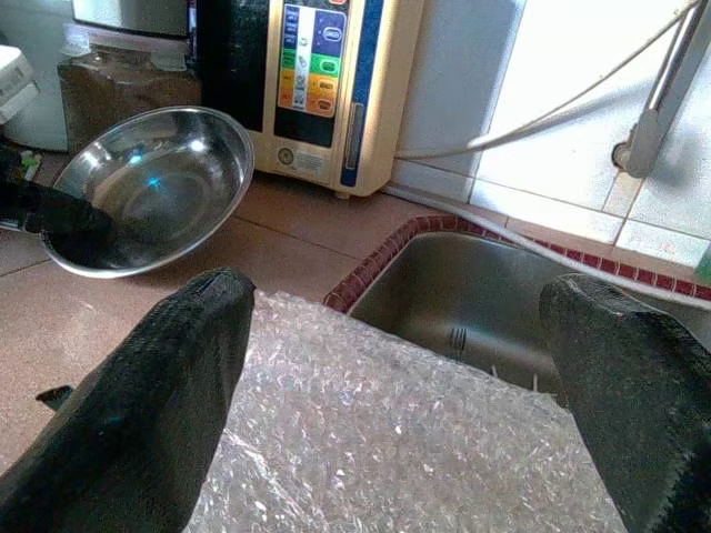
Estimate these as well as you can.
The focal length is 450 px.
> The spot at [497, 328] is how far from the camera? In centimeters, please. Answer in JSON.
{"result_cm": 57}
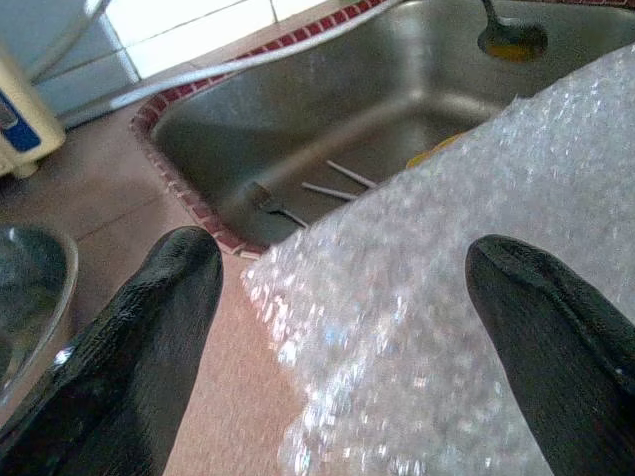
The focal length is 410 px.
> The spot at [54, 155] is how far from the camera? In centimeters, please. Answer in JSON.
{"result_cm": 36}
